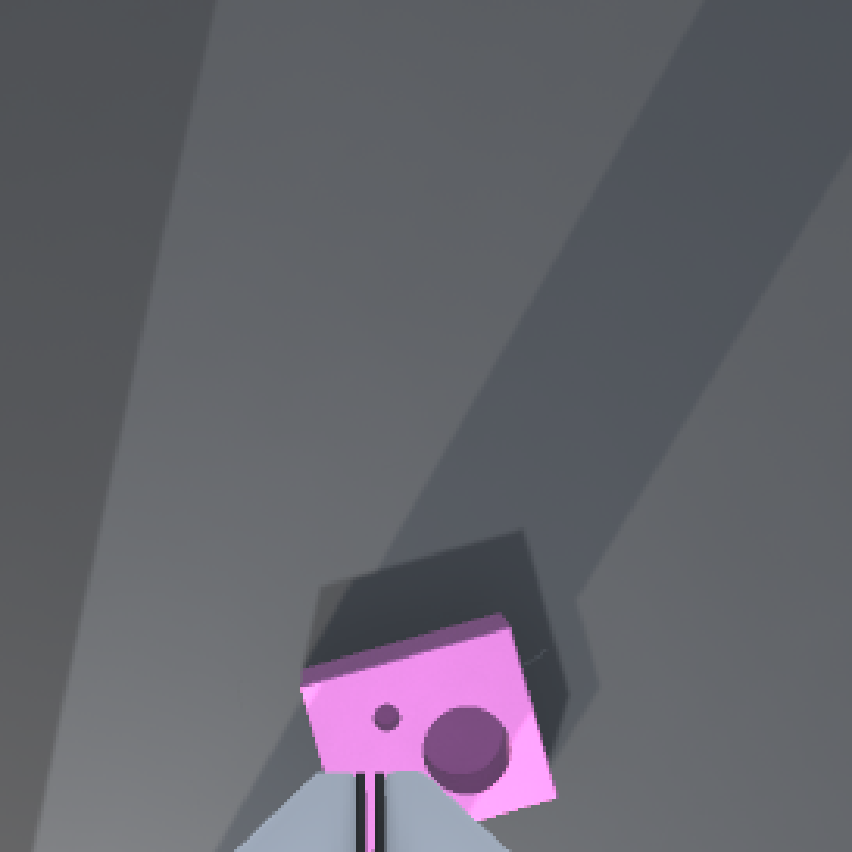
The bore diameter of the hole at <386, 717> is 0.8 centimetres.
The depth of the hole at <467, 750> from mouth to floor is 1.6 centimetres.
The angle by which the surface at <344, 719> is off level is 0°.
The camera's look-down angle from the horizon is 85°.
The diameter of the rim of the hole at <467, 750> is 2.5 centimetres.
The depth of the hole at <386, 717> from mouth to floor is 0.7 centimetres.
